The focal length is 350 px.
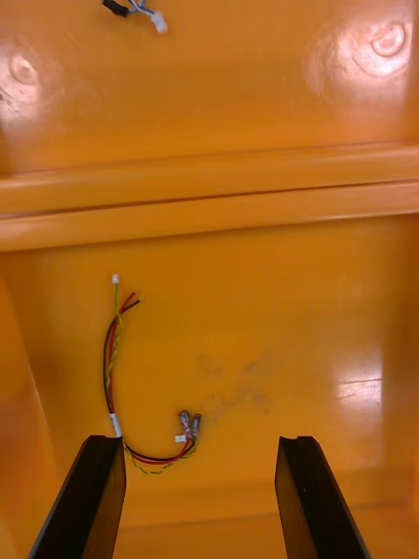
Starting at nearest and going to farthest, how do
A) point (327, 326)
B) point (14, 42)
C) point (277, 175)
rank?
point (277, 175) → point (14, 42) → point (327, 326)

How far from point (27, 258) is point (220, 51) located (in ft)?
0.57

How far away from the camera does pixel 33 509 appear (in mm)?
242

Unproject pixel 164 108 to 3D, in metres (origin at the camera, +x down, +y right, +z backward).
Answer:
(-0.100, -0.022, -0.201)

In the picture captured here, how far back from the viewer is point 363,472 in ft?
0.96

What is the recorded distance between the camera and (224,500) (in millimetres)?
296

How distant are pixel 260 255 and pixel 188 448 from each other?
0.17 metres

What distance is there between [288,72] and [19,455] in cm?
29.9

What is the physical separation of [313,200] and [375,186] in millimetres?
29

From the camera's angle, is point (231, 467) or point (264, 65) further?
point (231, 467)

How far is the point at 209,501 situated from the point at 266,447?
74mm

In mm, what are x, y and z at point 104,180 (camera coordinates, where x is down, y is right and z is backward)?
(-43, -43, -150)

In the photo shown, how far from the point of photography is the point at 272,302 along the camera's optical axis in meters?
0.24

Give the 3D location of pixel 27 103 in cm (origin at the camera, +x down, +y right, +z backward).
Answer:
(-10.2, -10.1, -19.7)

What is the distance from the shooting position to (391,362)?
0.26 m

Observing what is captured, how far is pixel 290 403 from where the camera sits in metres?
0.27

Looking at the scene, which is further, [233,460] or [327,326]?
[233,460]

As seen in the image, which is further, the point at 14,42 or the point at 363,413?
the point at 363,413

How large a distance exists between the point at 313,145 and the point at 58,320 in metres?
0.20

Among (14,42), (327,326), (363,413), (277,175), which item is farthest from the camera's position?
(363,413)

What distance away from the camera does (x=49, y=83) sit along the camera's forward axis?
0.19m

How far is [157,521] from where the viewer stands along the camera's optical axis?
30.1cm

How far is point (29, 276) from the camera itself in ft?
0.75
